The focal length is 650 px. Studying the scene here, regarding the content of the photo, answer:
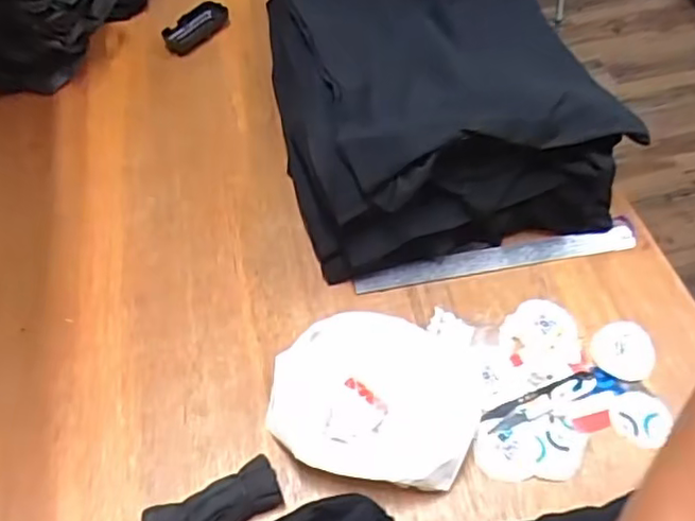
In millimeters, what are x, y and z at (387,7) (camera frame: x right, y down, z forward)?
(61, -383, 977)

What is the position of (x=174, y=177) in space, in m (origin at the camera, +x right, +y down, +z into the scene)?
(-0.226, -0.108, 0.843)

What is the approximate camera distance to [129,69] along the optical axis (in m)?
0.952

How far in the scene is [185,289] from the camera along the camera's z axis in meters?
0.744

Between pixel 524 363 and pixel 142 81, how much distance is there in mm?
660

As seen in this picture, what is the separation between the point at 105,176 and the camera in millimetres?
835

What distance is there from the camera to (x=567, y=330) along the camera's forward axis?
692 millimetres

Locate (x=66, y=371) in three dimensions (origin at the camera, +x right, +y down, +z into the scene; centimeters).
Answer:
(-30.1, 11.9, 69.2)

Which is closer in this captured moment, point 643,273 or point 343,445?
point 343,445

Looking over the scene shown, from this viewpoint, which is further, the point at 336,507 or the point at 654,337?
the point at 654,337

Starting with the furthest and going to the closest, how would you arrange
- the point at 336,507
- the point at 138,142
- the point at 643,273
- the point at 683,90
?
the point at 683,90 > the point at 138,142 > the point at 643,273 > the point at 336,507

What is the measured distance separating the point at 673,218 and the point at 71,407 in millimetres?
1600

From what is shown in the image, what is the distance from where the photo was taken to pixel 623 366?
66.9cm

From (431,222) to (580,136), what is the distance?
17.3 centimetres

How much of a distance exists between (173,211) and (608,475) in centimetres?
56.7

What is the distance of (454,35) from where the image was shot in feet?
3.539

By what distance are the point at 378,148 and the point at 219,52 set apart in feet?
1.495

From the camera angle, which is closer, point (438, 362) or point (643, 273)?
point (438, 362)

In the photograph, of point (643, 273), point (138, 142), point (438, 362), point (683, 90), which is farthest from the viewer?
point (683, 90)

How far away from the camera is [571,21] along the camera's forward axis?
7.342ft

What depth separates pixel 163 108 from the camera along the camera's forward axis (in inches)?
35.86

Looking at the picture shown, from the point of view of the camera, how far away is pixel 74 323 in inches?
28.44

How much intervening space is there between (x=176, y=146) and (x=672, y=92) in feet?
5.766
